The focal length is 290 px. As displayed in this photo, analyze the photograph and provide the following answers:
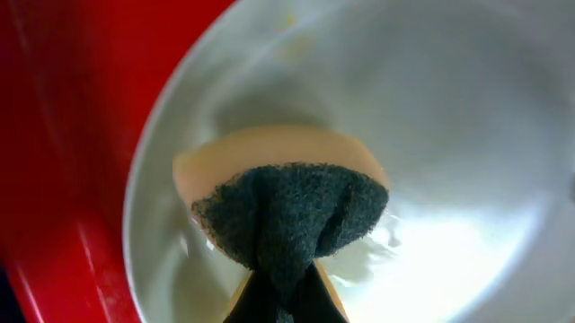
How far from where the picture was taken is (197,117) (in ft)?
0.287

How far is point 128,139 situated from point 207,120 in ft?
0.086

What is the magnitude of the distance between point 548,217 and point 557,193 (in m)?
0.012

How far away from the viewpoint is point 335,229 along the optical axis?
0.271ft

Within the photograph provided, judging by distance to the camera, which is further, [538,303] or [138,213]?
[538,303]

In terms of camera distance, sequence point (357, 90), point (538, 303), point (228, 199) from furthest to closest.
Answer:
point (538, 303) > point (357, 90) > point (228, 199)

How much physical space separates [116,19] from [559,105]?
6.25 inches

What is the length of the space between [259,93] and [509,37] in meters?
0.089

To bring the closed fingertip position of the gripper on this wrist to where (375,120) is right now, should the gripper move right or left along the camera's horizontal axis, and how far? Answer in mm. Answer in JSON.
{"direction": "right", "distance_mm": 33}

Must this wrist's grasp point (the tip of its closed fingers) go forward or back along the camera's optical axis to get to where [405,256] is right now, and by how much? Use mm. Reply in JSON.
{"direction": "forward", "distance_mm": 32}

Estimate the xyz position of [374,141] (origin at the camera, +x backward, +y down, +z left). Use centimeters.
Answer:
(-10.8, -0.8, -3.2)

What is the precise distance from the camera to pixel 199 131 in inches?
3.55

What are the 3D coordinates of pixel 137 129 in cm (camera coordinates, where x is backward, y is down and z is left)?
(-9.1, -1.0, 4.7)

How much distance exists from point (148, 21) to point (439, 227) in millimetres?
133

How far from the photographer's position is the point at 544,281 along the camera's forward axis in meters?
0.136

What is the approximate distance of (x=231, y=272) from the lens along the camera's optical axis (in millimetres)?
111

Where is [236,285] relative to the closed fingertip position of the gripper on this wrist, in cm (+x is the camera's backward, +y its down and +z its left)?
(-1.8, 1.4, 1.9)

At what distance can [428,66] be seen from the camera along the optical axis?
0.101 metres

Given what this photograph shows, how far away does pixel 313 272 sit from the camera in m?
0.076

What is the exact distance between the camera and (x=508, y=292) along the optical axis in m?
0.139

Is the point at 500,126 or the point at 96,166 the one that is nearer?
the point at 96,166

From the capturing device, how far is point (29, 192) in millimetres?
88

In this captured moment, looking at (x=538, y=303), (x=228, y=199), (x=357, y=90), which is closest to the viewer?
(x=228, y=199)

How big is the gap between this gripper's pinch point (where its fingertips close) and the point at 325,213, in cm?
2.7

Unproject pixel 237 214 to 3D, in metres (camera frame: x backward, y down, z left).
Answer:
(-0.077, 0.014, 0.013)

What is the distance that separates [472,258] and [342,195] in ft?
0.312
